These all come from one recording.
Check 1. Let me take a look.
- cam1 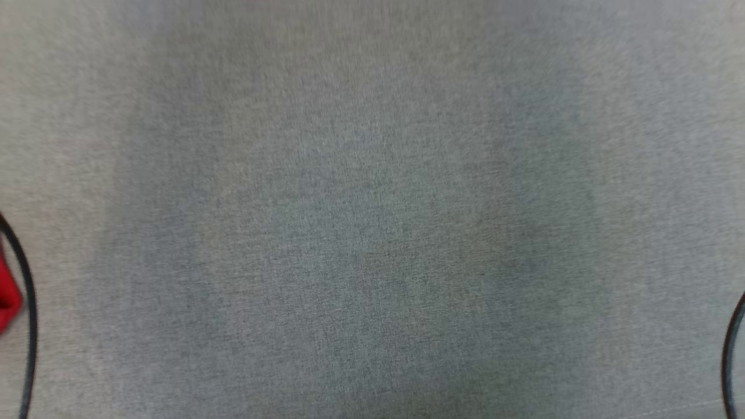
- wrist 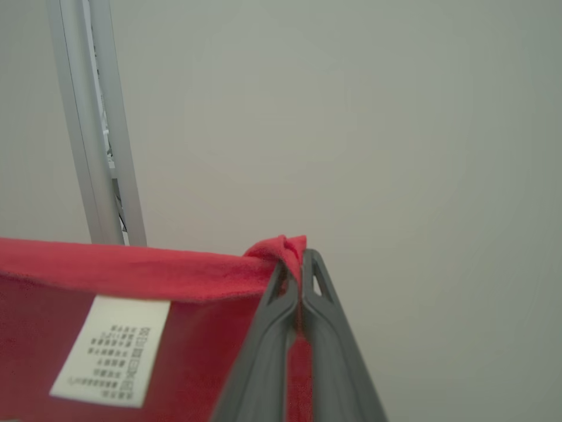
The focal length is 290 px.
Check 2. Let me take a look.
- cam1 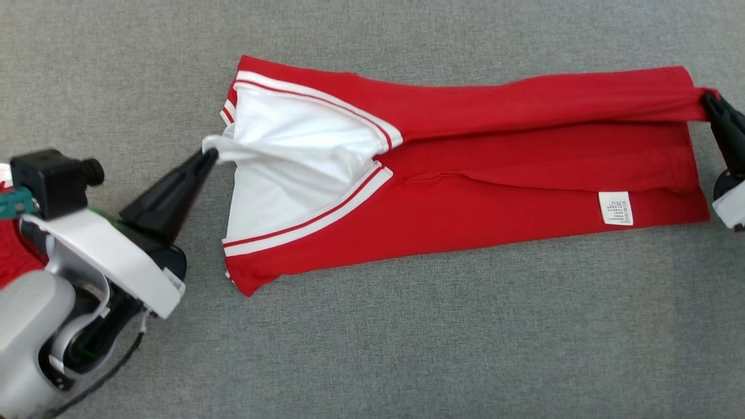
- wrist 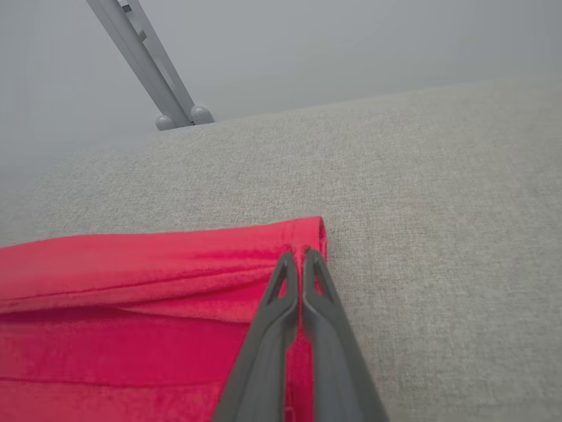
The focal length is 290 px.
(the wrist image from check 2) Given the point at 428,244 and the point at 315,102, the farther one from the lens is the point at 315,102.
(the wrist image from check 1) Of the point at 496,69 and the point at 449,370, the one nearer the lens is the point at 496,69.
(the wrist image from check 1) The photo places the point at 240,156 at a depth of 37.2 centimeters.
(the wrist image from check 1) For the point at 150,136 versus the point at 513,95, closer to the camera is the point at 513,95.
